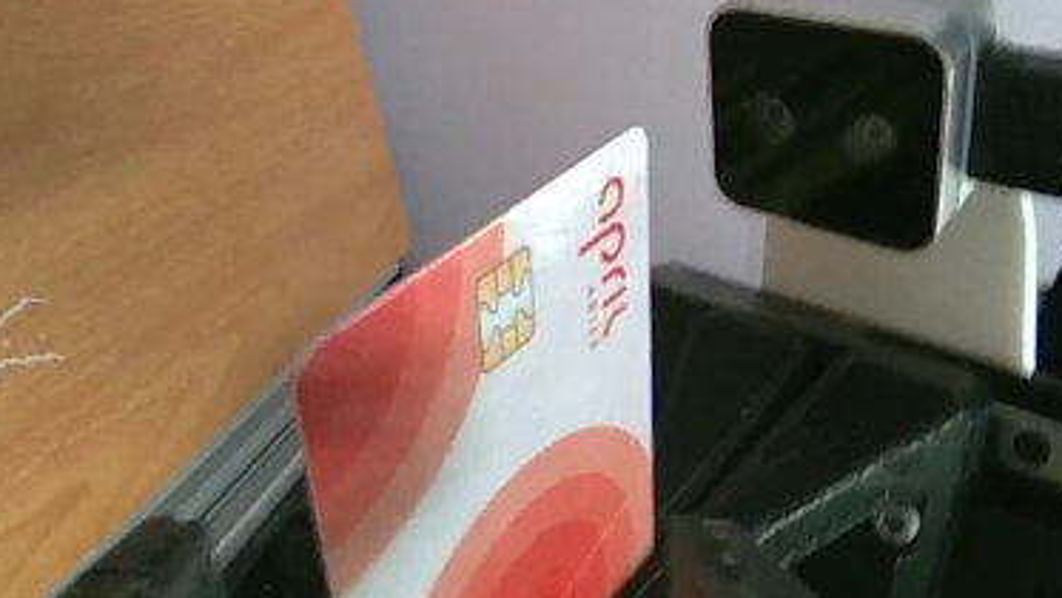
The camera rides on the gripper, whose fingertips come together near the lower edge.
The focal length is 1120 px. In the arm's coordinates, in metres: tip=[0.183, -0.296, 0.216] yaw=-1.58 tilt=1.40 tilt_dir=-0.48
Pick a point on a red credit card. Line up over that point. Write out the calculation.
Red credit card: pixel (485, 565)
Where the gripper would land: (336, 589)
Error right in the picture ≈ 0.023 m
Error up in the picture ≈ 0.008 m
Picture right, in the arm's axes = (cos(yaw), sin(yaw)) = (cos(-1.58), sin(-1.58)) = (-0.009, -1.000)
Picture up, in the arm's axes = (-sin(yaw), cos(yaw)) = (1.000, -0.009)
Move = error right × picture right + error up × picture up = 0.023 × (-0.009, -1.000) + 0.008 × (1.000, -0.009) = (0.008, -0.023) m
New position = tip + move = (0.183, -0.296) + (0.008, -0.023) = (0.191, -0.319) m
Distance to move = √(0.008² + (-0.023)²) = 0.024 m
Already lined up (within 0.02 m)? 0.024 ≥ 0.02, so no
